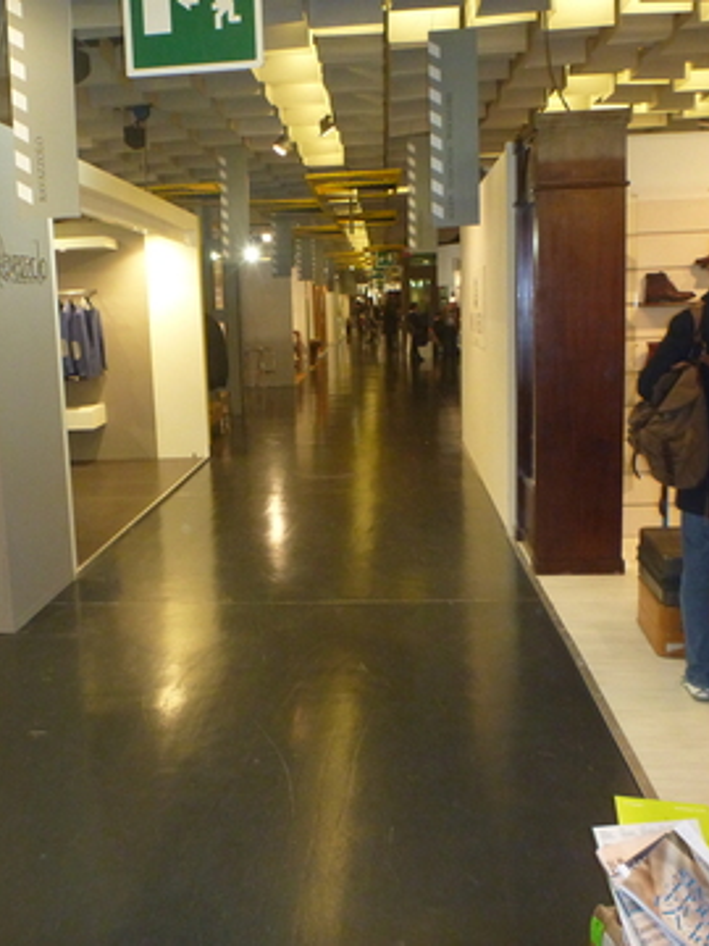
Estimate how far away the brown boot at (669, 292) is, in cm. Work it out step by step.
Opposite edges: (642, 295), (695, 295)
Real span: about 31.8 cm
Span in the image = 695 - 642 = 53 px
Focal length: about 1020 px
Depth = focal length * real span / span in the image = 1020 * 31.8 / 53 = 612.0 cm
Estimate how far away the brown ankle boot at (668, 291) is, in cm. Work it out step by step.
Opposite edges: (643, 293), (695, 293)
Real span: about 31.4 cm
Span in the image = 695 - 643 = 52 px
Depth = focal length * real span / span in the image = 1020 * 31.4 / 52 = 615.9 cm
